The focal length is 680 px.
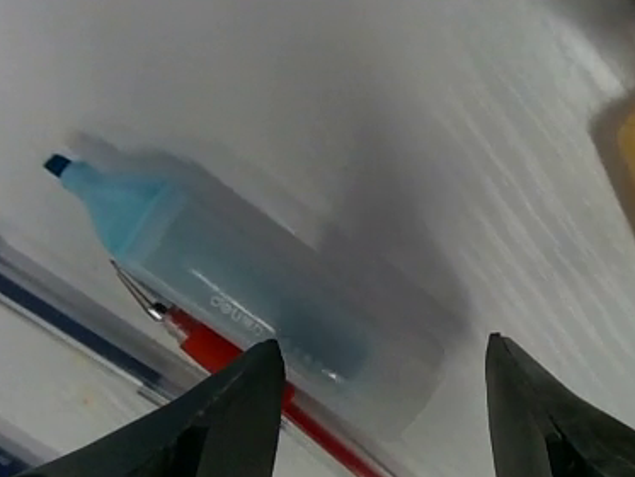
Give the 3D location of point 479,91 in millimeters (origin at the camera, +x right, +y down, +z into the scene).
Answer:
(35, -32, 145)

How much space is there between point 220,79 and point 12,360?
0.095 m

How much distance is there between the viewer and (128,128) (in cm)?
16.2

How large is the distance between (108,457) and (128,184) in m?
0.082

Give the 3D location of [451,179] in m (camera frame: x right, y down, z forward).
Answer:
(0.031, -0.013, 0.151)

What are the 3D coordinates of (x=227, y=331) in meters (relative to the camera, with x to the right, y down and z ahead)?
(-0.021, 0.022, 0.165)

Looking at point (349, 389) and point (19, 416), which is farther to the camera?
point (19, 416)

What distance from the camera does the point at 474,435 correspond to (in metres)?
0.169

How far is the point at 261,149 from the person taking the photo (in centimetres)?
15.8

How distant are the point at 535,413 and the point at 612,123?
0.078 meters

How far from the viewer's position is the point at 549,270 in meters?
0.153

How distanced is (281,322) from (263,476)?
1.68 inches

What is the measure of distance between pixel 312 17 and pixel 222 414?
87mm

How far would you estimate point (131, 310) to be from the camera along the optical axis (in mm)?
176

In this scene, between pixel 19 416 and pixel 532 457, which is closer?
pixel 532 457

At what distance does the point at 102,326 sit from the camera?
17.8cm

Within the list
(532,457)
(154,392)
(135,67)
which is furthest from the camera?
(154,392)

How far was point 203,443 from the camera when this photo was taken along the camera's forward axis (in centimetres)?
9.1

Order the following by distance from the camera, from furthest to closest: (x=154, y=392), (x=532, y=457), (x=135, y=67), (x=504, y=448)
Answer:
(x=154, y=392)
(x=135, y=67)
(x=504, y=448)
(x=532, y=457)

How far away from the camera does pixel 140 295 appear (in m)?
0.173

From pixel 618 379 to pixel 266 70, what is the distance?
0.112 metres

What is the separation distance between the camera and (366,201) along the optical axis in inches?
6.16
